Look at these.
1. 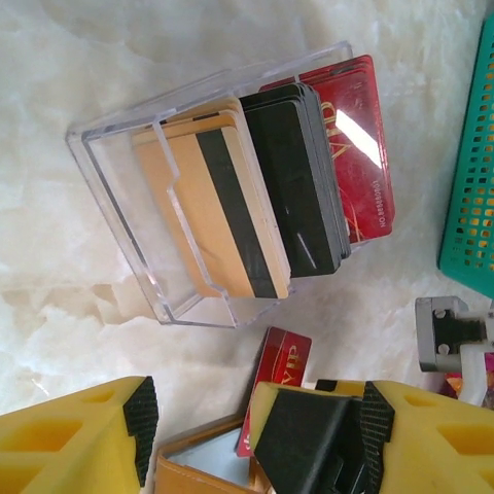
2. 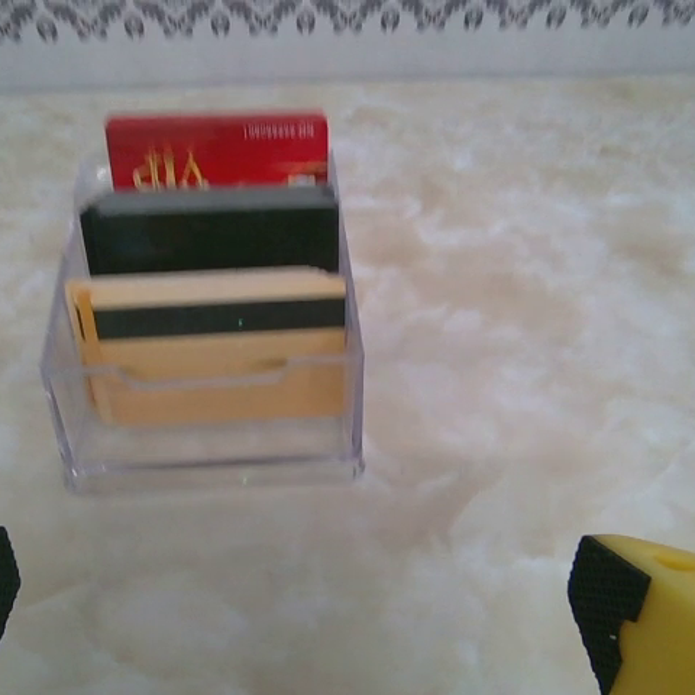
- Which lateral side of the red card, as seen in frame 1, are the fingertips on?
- Left.
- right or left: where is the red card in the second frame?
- Left.
